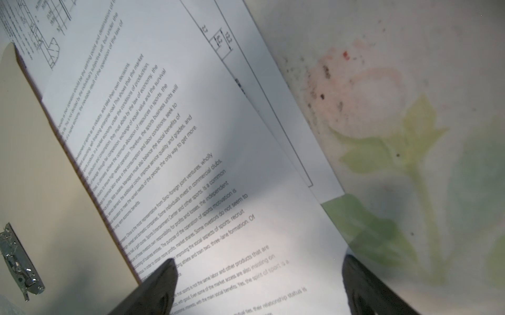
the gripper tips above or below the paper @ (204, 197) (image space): below
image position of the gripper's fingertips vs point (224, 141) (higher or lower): lower
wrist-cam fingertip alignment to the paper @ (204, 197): 0.034m to the left, 0.014m up
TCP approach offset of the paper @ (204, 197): 0.037m
